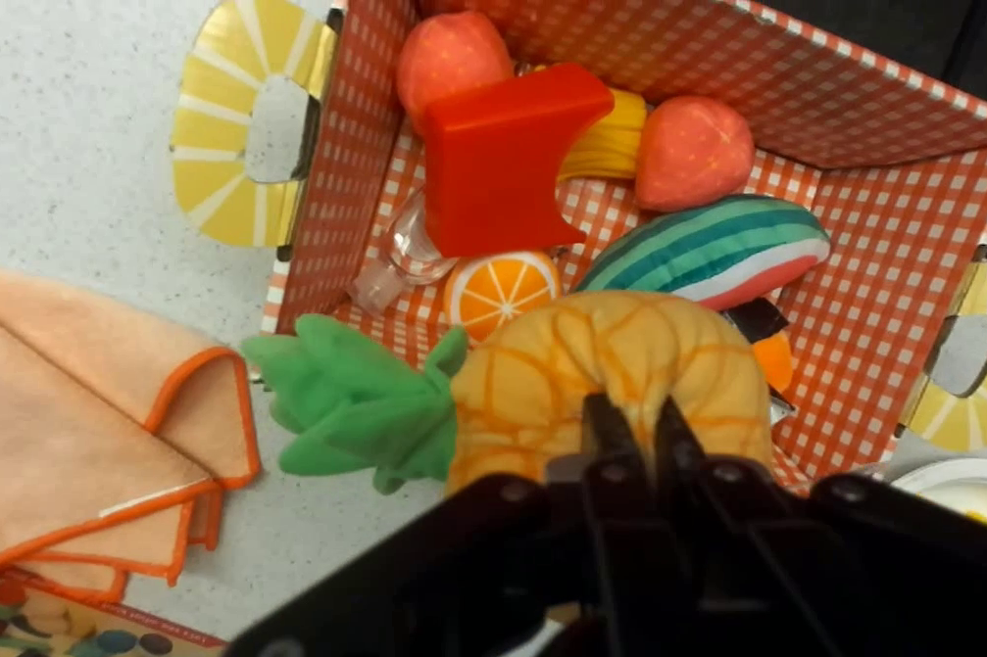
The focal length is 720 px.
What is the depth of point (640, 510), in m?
0.115
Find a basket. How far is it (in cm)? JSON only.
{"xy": [891, 150], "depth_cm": 31.4}
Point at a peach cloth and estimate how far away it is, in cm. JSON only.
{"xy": [80, 414], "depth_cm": 32.2}
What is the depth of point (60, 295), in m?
0.325
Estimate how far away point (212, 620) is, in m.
0.380
